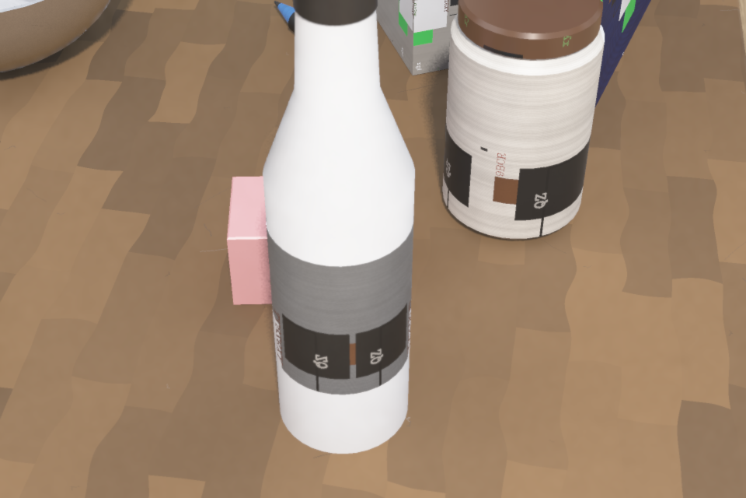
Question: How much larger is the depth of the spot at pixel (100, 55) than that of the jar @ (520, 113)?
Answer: 19.3 centimeters

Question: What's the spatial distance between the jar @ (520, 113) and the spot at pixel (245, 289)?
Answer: 16.1 centimeters

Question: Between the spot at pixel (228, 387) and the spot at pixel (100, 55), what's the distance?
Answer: 30.1 centimeters

